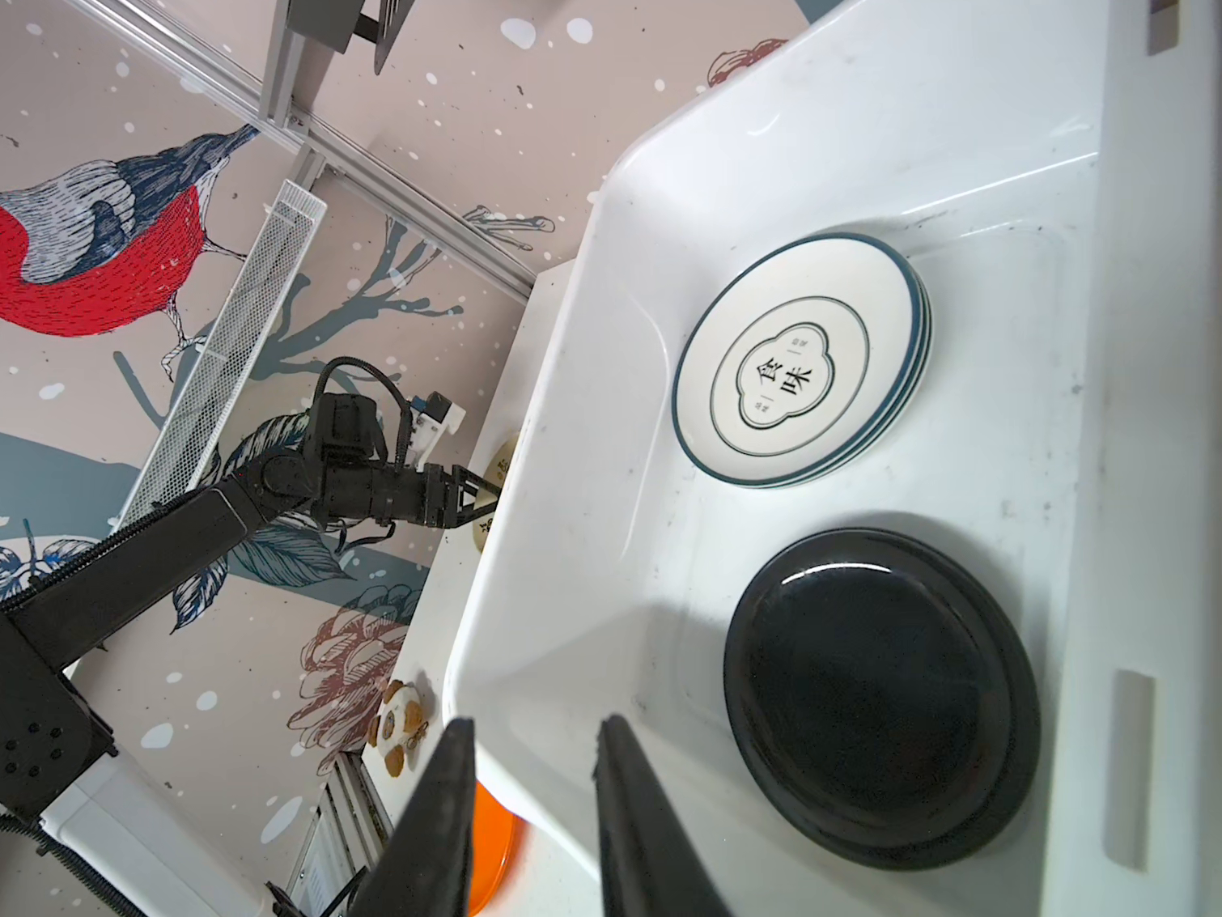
1. width check, the black plate seen at (x=880, y=676) vs 0.11 m: is it wider
yes
2. Which of the orange plate seen at (x=497, y=838) and the black plate seen at (x=880, y=676) is at the greater distance from the camera?
orange plate
3. Give me the range from the camera to the white plate seen at (x=804, y=352). Use meters. Number only.
0.382
